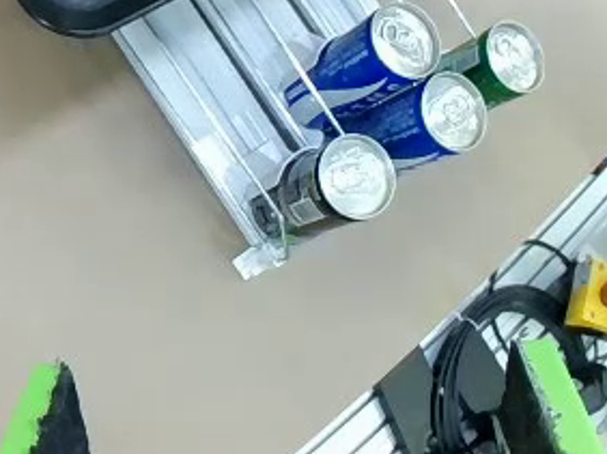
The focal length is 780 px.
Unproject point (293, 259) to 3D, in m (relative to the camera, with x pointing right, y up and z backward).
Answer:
(-0.007, -0.024, -0.580)

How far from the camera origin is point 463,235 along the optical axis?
2.138 feet

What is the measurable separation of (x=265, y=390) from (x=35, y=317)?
172 millimetres

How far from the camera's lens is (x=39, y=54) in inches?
20.26

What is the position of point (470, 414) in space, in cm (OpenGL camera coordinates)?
(17.6, -19.7, -79.5)

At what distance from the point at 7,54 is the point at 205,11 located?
0.153 m

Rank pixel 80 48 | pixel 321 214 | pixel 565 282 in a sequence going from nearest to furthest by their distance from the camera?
pixel 321 214
pixel 80 48
pixel 565 282

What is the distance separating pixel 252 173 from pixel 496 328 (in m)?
0.395

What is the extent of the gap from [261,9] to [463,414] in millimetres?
462

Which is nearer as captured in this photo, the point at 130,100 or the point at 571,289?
the point at 130,100

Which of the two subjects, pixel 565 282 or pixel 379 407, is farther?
pixel 565 282

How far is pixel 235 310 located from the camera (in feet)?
1.819

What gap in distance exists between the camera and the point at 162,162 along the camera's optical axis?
544 mm

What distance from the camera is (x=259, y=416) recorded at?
1.812ft

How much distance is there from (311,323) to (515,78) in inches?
9.06

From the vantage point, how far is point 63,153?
514mm

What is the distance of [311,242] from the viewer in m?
0.588

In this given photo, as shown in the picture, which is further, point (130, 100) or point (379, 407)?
point (379, 407)

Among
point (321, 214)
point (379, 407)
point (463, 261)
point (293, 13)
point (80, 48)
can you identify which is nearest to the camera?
point (321, 214)

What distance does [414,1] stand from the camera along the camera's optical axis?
66.3cm

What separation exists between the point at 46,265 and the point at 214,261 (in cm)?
11.9

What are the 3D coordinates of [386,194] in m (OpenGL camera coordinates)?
(0.050, 0.019, -0.472)

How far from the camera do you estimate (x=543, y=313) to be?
863mm
